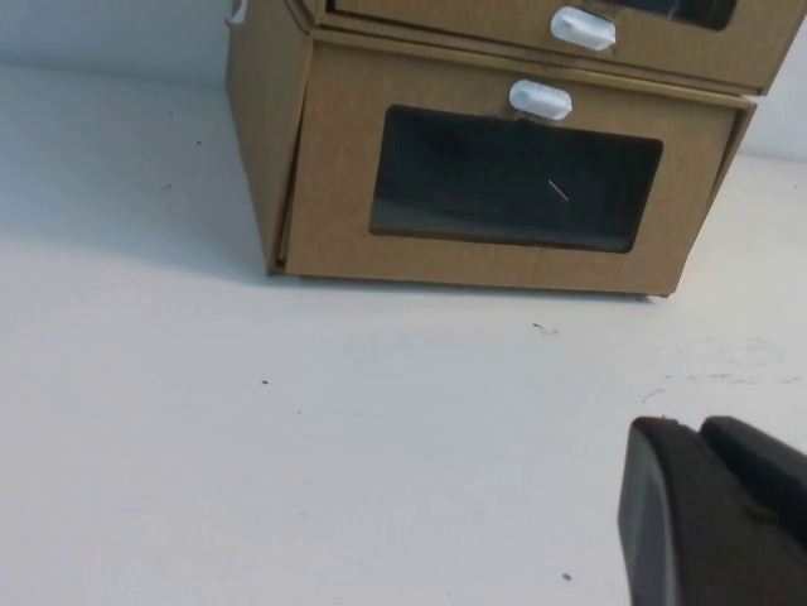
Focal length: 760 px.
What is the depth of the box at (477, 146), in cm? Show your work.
Physical size ≈ 12.8 cm
Edge pixels: (450, 281), (496, 57)
Size in pixels = √((496 − 450)² + (281 − 57)²) = 229 px
Depth = focal length × physical size ÷ size in pixels = 760 × 12.8 ÷ 229 = 42.5 cm
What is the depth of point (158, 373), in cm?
32.8
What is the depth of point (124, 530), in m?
0.260
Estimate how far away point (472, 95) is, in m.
0.389
